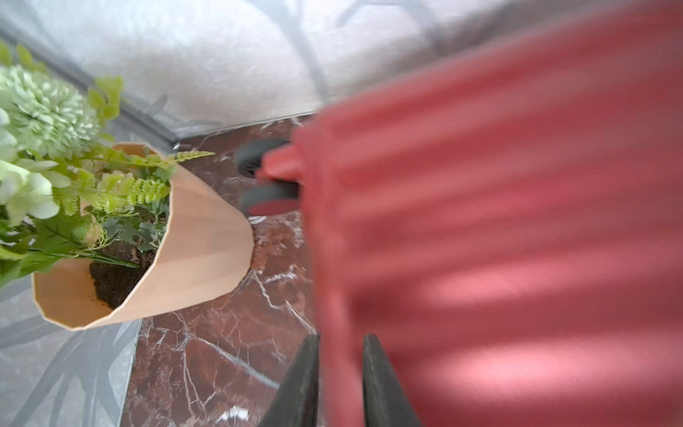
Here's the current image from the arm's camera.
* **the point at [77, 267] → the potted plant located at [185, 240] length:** 7in
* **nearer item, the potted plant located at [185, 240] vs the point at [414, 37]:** The potted plant located at [185, 240]
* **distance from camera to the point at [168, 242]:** 9in
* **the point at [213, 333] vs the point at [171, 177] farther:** The point at [213, 333]
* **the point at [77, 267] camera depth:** 12in
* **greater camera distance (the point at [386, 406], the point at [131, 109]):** The point at [131, 109]
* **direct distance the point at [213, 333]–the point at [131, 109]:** 17in
